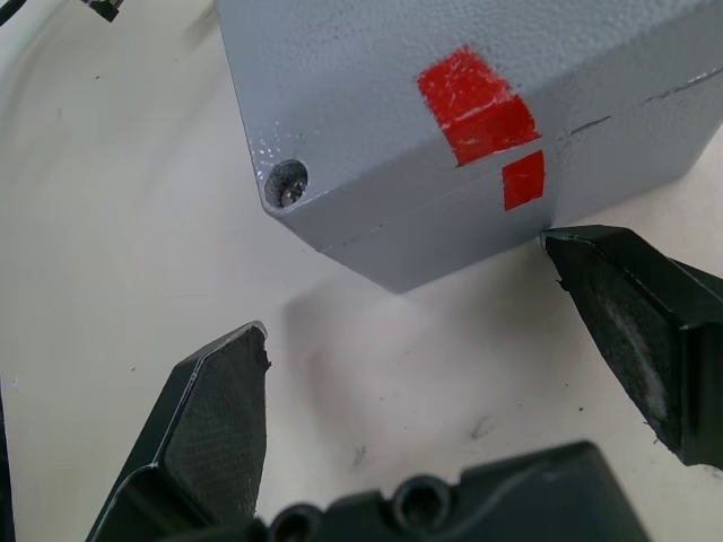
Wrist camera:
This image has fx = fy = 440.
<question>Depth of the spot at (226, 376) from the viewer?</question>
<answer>Roughly 87 millimeters from the viewpoint.</answer>
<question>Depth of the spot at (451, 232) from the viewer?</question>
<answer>Roughly 91 millimeters from the viewpoint.</answer>
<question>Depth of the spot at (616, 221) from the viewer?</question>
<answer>Roughly 103 millimeters from the viewpoint.</answer>
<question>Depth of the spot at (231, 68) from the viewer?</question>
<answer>Roughly 83 millimeters from the viewpoint.</answer>
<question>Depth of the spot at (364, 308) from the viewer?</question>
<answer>Roughly 122 millimeters from the viewpoint.</answer>
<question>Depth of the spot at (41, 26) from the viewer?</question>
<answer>Roughly 231 millimeters from the viewpoint.</answer>
